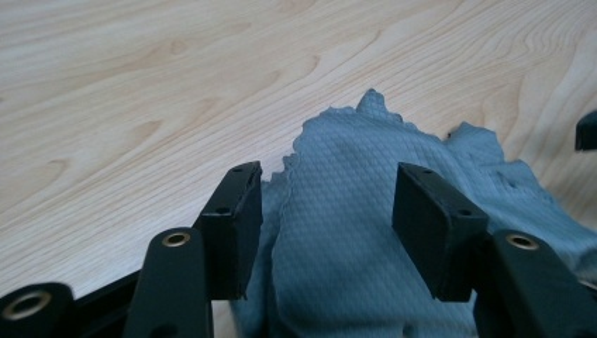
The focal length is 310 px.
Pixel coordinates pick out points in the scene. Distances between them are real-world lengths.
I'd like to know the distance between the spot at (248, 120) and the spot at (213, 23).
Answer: 10 centimeters
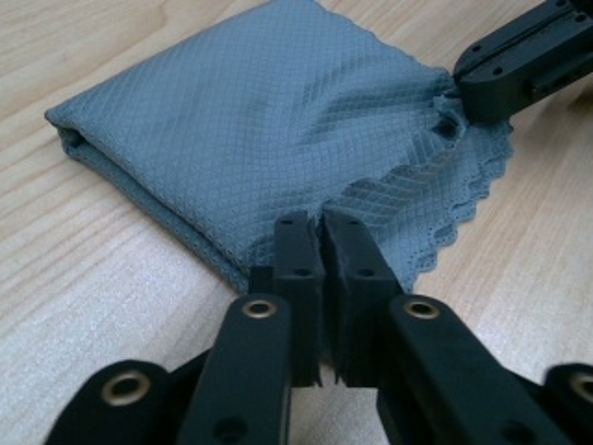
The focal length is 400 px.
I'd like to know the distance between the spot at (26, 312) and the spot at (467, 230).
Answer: 13 centimeters
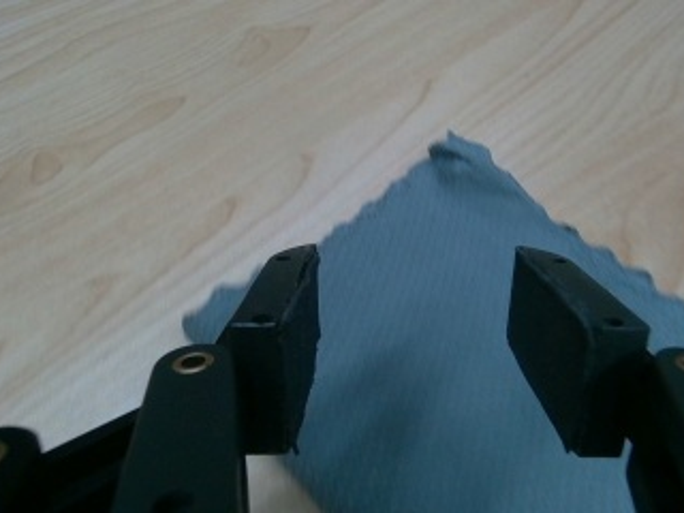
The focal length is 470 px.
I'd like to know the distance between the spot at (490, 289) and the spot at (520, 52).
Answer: 12 centimeters
